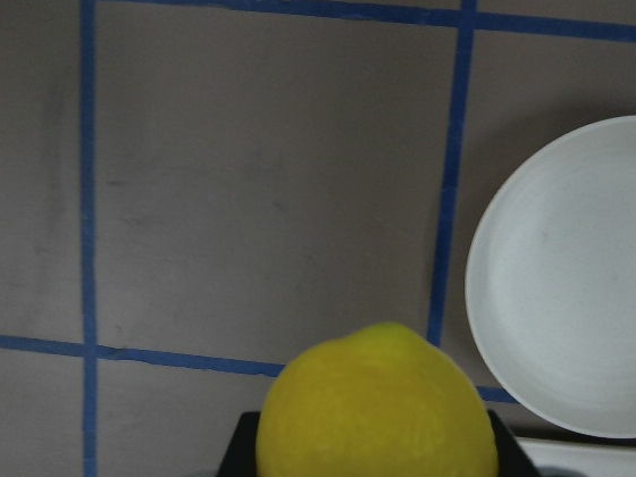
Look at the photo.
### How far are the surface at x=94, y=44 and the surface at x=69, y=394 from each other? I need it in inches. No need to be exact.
10 inches

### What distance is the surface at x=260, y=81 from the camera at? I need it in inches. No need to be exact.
13 inches

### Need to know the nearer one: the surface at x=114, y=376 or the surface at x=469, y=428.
the surface at x=469, y=428

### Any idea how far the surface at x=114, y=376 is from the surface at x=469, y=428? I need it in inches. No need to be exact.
12 inches

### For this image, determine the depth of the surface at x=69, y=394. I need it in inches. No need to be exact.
15 inches

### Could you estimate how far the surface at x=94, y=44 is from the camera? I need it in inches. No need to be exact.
13 inches

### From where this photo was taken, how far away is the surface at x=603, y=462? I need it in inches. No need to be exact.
14 inches

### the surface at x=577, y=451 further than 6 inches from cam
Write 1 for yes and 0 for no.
1

